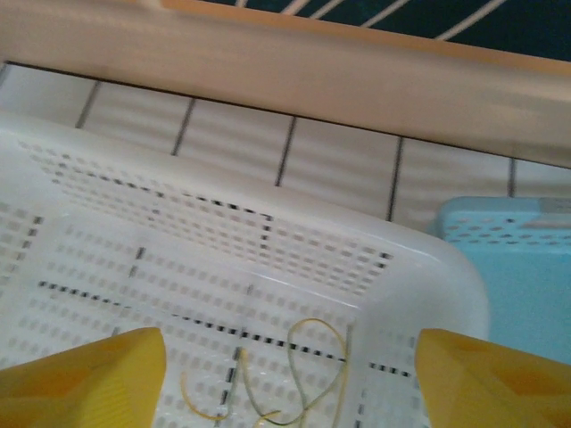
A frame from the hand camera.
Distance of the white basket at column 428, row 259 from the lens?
7.4 inches.
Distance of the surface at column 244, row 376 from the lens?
10.3 inches.
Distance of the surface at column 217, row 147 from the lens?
12.7 inches.
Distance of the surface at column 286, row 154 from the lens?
12.6 inches.
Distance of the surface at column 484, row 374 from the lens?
2.6 inches.
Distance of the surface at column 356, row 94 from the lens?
11.0 inches.
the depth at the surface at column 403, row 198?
12.0 inches.
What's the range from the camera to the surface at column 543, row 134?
10.6 inches.
